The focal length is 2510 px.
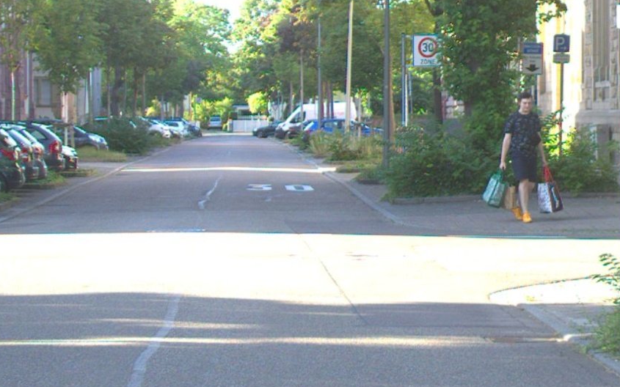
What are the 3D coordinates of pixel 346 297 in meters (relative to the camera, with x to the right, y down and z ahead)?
(0.31, 0.89, 21.69)

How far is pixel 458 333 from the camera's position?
716 inches

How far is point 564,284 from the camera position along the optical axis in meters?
24.2

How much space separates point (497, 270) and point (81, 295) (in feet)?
17.9

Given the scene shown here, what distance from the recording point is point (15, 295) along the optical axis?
71.1 ft

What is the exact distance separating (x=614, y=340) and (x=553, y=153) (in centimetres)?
2045

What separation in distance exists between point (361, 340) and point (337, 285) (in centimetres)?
540

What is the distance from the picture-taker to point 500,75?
45.2 m

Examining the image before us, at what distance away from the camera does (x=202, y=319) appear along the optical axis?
62.5 ft

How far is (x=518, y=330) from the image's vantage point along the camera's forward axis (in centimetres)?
1853

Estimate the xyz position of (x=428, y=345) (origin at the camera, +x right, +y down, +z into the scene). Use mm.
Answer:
(809, 1036, 17234)

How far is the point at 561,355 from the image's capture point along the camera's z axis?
16565mm

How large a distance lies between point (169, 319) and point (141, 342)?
2.00 m

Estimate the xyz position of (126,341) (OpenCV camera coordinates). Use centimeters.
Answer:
(-124, 100, 1711)

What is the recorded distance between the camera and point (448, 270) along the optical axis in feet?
82.7

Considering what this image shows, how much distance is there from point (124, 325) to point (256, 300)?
2.66 meters

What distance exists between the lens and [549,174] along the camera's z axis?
37.0 metres
